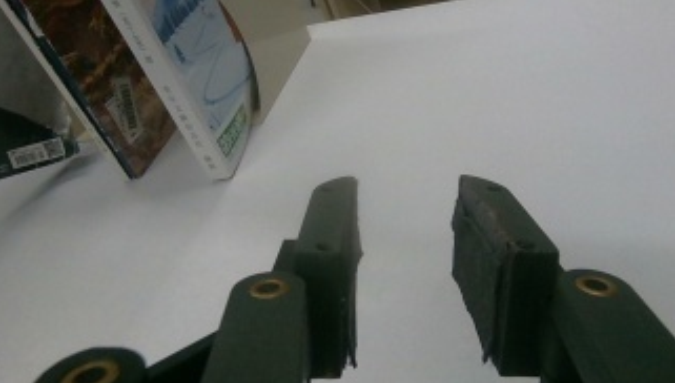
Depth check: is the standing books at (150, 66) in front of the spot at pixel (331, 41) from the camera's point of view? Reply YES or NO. YES
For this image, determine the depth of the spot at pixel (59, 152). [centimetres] 37.6cm
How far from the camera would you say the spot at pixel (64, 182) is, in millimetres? 396mm
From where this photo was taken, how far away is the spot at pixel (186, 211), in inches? 11.8in
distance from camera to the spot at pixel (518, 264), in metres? 0.072m
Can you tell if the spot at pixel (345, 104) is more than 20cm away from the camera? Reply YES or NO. YES
